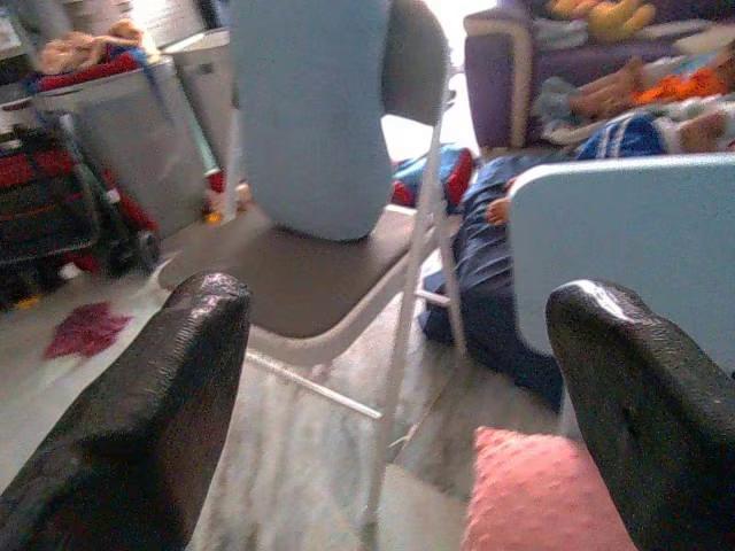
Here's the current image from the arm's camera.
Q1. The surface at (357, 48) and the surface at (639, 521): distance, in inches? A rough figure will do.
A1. 26 inches

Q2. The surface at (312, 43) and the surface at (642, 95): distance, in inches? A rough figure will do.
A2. 44 inches

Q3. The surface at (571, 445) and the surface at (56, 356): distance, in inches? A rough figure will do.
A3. 49 inches

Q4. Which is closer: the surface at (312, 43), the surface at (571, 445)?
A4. the surface at (571, 445)

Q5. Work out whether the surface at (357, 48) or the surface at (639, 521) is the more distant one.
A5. the surface at (357, 48)

